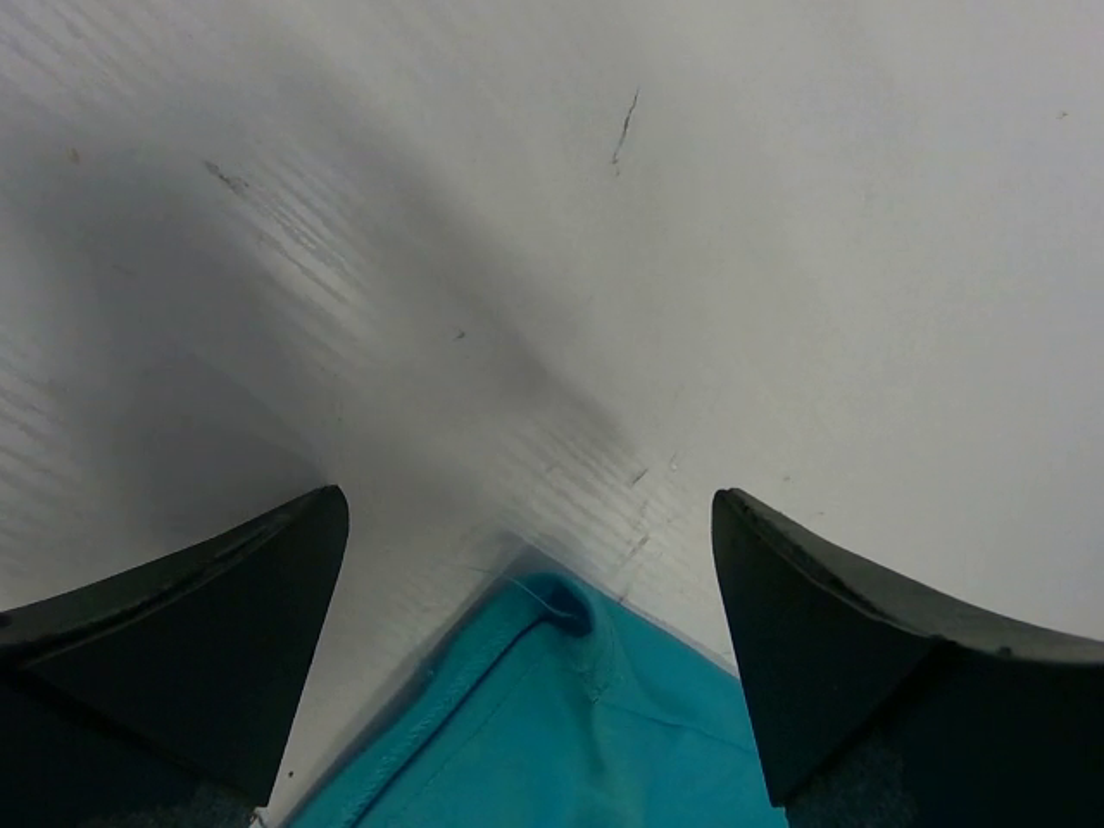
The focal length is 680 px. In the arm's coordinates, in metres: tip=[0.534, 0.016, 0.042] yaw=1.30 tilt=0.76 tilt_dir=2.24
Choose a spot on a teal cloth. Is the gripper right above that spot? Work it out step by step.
Teal cloth: at (564, 715)
Going straight down, the gripper lands at: (485, 468)
Offset right in the picture ≈ 0.023 m
Offset up in the picture ≈ -0.083 m
Picture right, in the arm's axes = (cos(yaw), sin(yaw)) = (cos(1.30), sin(1.30)) = (0.267, 0.964)
Picture up, in the arm's axes = (-sin(yaw), cos(yaw)) = (-0.964, 0.267)
Move = offset right × picture right + offset up × picture up = 0.023 × (0.267, 0.964) + (-0.083) × (-0.964, 0.267) = (0.086, 0.000) m
Goal = tip + move = (0.534, 0.016) + (0.086, 0.000) = (0.620, 0.016) m
Distance to move = √(0.086² + 0.000²) = 0.086 m
Lined up (within 0.02 m)? 0.086 ≥ 0.02, so no
